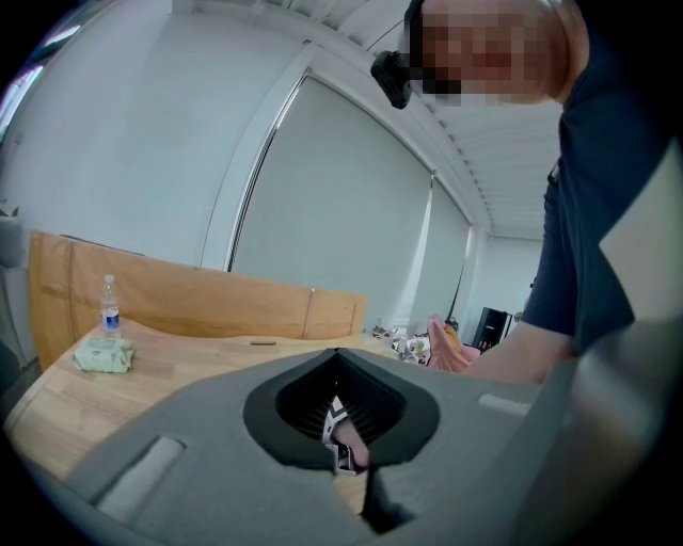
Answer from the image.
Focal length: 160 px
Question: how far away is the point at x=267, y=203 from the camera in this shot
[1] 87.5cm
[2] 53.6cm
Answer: 1

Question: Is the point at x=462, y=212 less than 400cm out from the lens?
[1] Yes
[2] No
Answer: 1

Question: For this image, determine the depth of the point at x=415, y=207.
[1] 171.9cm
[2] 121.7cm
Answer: 1

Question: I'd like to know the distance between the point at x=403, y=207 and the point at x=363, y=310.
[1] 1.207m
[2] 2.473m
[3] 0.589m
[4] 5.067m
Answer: 1

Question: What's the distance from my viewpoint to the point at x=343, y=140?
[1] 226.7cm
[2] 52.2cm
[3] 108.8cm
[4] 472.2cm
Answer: 3

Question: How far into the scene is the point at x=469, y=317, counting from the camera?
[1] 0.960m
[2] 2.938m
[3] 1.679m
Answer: 2

